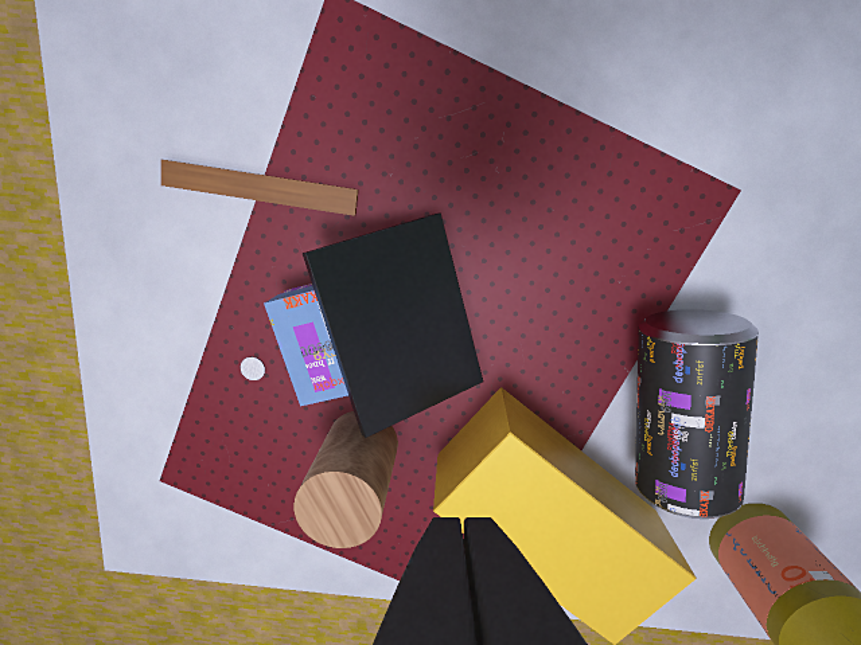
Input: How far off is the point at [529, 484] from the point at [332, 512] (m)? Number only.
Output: 0.121
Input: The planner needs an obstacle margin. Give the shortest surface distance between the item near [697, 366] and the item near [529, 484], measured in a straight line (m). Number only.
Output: 0.012
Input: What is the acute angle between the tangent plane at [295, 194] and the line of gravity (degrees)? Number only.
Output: 90
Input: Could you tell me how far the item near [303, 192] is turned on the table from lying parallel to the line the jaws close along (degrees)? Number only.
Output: 8
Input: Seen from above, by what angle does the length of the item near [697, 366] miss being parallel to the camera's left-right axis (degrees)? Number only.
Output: 85
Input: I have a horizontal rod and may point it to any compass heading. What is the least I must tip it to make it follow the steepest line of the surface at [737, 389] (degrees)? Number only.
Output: 22
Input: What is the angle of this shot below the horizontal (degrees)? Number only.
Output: 74
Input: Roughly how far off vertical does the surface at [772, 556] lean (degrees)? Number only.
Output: 0
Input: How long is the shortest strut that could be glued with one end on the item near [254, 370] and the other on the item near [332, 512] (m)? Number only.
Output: 0.063
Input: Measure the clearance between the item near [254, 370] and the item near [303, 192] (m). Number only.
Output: 0.113
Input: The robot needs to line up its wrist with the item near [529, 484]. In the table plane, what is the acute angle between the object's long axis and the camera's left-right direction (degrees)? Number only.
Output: 39
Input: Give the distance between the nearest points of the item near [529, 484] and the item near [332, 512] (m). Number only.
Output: 0.031
